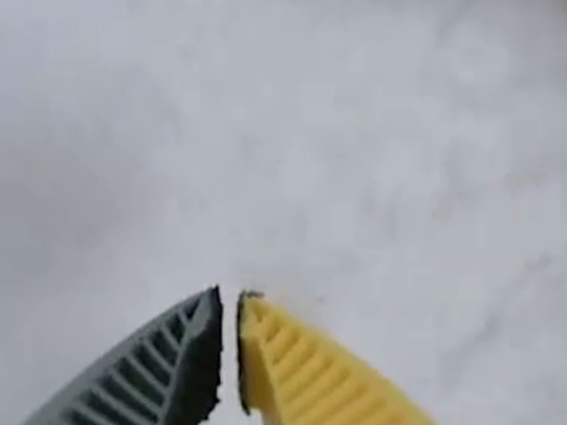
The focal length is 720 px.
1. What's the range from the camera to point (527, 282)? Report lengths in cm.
It's about 18.2 centimeters away.
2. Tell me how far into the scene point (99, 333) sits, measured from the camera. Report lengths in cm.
Maybe 17.3 centimeters.
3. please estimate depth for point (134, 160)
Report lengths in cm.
It's roughly 17.7 centimeters from the lens.
